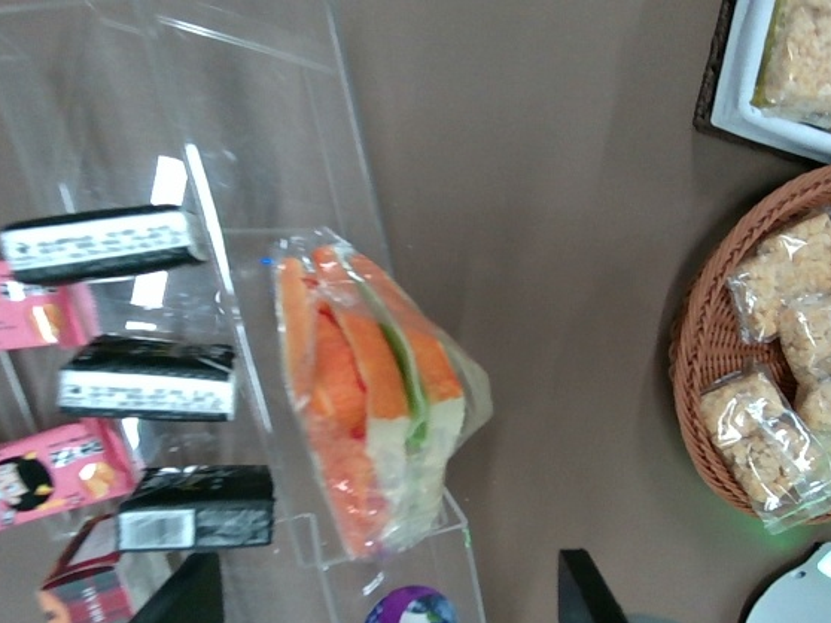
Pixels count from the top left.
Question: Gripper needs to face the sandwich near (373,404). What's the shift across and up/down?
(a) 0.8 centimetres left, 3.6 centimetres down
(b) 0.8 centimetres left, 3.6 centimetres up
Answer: (b) 0.8 centimetres left, 3.6 centimetres up

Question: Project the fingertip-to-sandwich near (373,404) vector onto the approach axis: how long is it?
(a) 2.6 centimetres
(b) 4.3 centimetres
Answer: (a) 2.6 centimetres

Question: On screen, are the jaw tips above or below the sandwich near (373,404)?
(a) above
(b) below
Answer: (b) below

